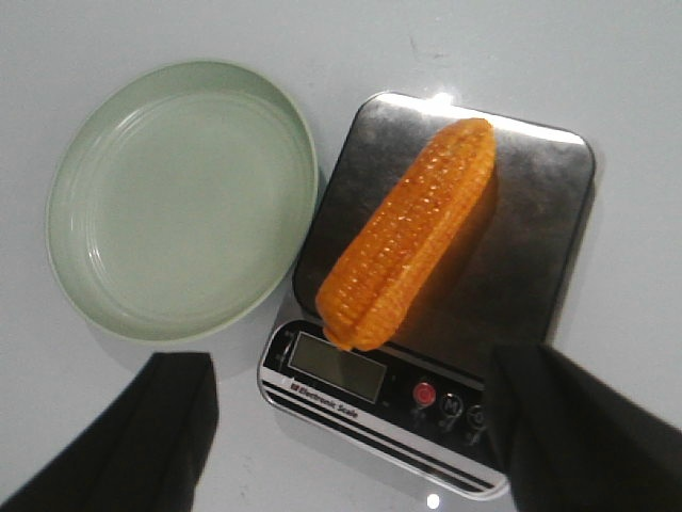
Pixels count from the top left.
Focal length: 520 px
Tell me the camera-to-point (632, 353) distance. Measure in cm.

28.5

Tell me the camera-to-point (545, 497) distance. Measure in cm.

8.2

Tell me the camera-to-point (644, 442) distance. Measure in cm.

7.6

